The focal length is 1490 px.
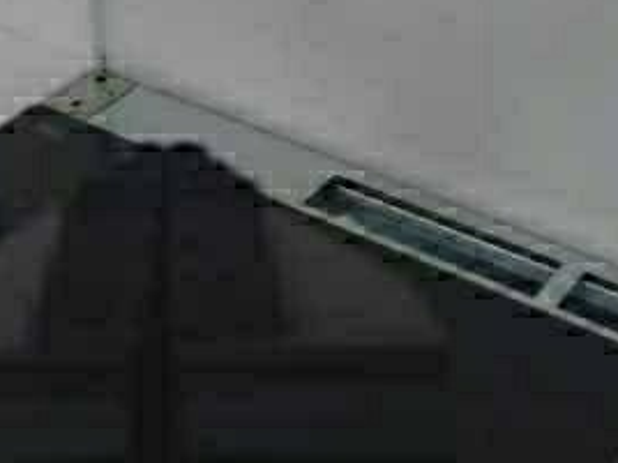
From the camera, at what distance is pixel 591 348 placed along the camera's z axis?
818 millimetres

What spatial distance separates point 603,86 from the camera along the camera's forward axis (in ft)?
2.662

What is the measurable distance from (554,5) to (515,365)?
0.639 feet

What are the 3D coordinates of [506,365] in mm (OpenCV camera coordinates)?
(105, 71, 808)

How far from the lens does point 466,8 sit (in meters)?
0.834

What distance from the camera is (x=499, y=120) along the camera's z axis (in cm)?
86.3

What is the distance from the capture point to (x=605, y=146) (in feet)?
2.730

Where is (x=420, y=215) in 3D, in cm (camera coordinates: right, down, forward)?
(6.8, -1.0, 90.8)

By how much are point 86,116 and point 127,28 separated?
6.8cm

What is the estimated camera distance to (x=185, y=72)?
3.242ft

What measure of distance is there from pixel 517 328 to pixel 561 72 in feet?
0.471

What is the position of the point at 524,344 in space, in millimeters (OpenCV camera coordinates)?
(117, 61, 820)

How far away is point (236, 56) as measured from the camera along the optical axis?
37.53 inches

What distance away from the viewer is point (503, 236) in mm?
890

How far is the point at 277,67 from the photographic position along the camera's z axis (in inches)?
36.95
